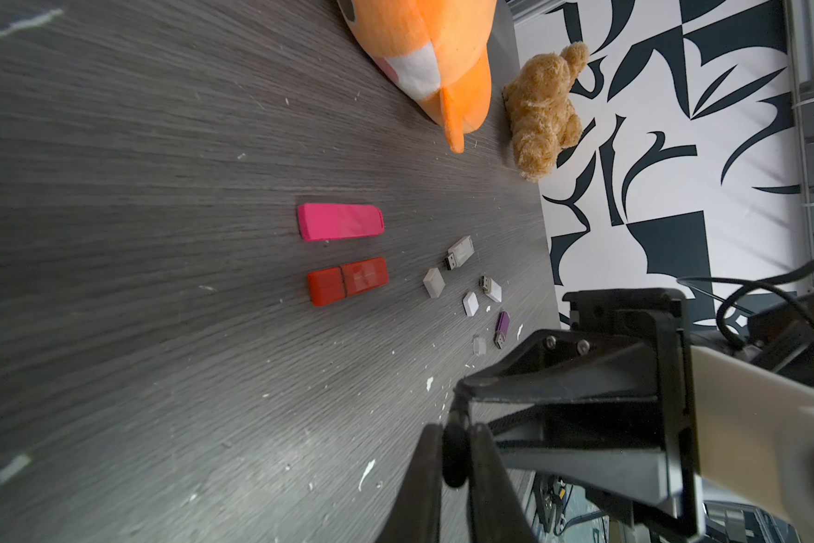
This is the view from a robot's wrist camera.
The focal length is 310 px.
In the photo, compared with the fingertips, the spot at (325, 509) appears lower.
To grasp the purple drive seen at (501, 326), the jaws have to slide right.
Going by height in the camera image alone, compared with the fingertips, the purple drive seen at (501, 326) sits higher.
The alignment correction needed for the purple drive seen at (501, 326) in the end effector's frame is 0.064 m to the right and 0.144 m down.
